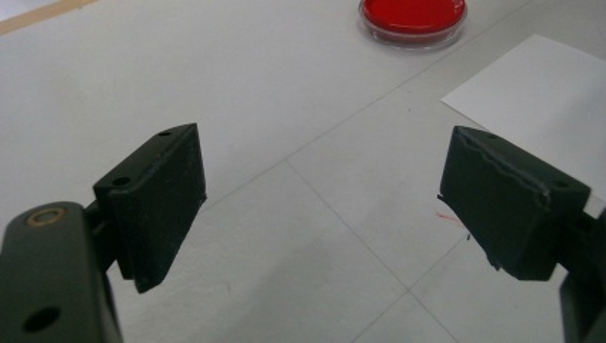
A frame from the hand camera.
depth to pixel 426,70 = 212 millimetres.
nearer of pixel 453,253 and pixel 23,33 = Pixel 453,253.
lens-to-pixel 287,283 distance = 137 millimetres.
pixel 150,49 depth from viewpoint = 255 millimetres.
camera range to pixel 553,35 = 222 millimetres.
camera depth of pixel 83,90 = 229 millimetres.
